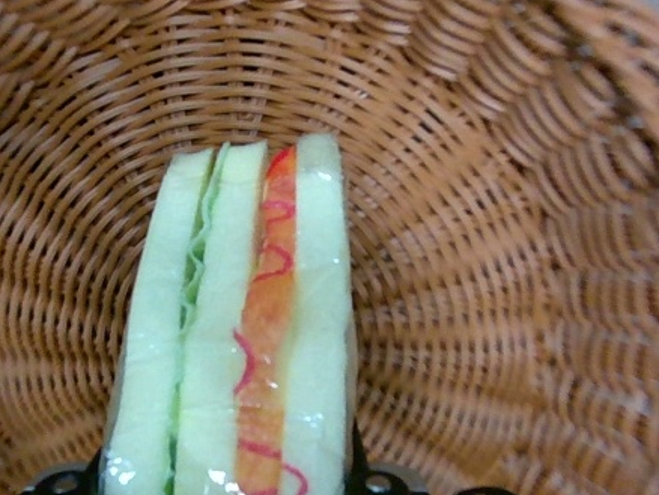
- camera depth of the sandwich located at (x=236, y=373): 12.2 cm.
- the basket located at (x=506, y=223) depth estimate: 19.8 cm.
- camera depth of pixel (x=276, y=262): 13.9 cm.
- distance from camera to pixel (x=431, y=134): 19.4 cm.
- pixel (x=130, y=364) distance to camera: 12.5 cm.
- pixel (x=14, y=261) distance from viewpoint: 20.4 cm.
